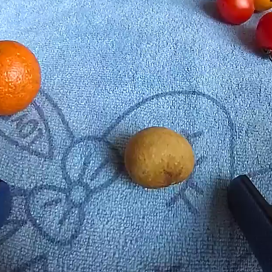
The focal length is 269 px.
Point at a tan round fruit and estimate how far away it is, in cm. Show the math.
Position in the image: (159, 152)
Edges: (124, 165), (192, 148)
Size in the image = sqrt((192 - 124)**2 + (165 - 148)**2) = 70 px
Physical size ~ 2.7 cm
Depth = focal length * physical size / size in the image = 269 * 2.7 / 70 = 10.4 cm
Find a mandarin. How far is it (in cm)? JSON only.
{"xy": [3, 78], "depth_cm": 11.4}
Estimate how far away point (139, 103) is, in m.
0.133
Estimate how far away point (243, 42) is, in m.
0.157
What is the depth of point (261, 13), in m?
0.174
